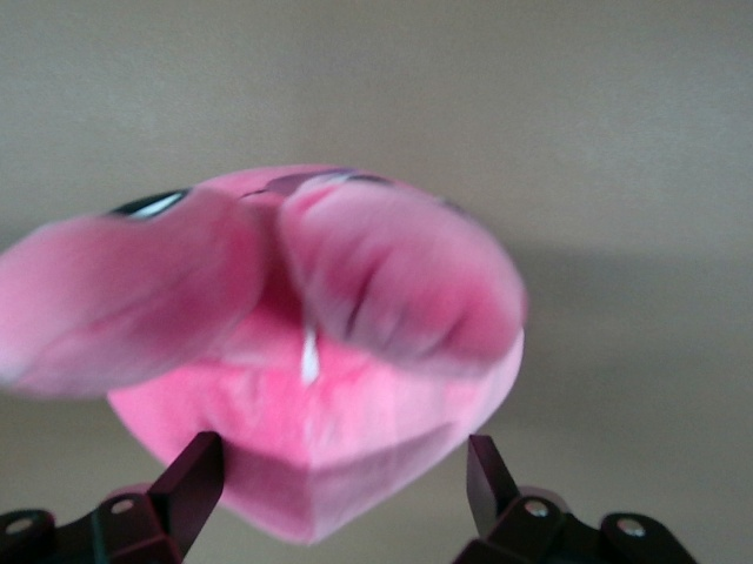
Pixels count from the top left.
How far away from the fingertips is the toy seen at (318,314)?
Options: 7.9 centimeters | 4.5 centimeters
7.9 centimeters
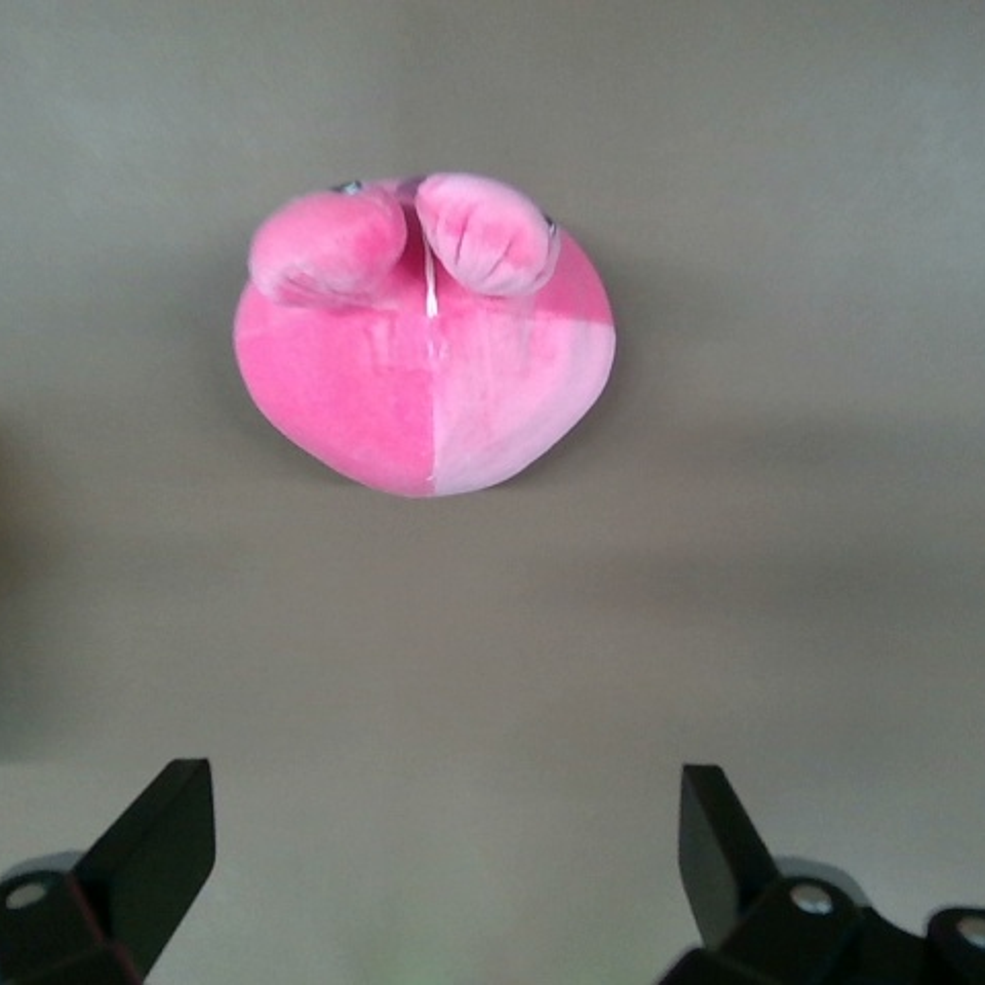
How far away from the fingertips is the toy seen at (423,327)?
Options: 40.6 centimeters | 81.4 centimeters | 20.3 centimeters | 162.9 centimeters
20.3 centimeters
